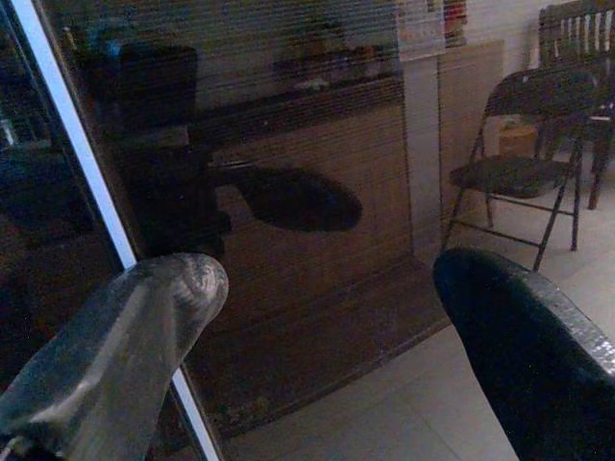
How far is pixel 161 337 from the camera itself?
7.4cm

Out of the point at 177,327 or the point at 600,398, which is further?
the point at 177,327

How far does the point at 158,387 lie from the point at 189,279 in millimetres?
25

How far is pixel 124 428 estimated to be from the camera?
0.202ft

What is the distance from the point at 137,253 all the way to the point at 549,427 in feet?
0.322

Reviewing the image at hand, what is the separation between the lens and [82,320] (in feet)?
0.223

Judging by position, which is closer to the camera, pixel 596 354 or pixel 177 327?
pixel 596 354

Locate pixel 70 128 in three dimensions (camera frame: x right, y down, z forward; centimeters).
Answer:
(-5.7, -2.3, 9.2)

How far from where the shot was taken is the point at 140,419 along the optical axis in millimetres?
67

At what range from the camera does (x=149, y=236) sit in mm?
106

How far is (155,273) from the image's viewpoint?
8.3 cm

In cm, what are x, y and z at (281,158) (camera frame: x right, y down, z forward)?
(-1.1, -2.6, 15.1)

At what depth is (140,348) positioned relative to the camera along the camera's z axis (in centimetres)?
6.7

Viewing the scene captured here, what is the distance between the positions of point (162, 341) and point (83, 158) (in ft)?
0.168

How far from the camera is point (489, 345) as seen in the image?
3.07 inches

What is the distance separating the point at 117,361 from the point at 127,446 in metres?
0.016

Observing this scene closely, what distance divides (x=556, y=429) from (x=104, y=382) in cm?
7.1

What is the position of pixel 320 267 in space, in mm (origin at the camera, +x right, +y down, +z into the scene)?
(5, 19, 174)

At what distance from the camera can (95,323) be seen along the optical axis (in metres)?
0.064
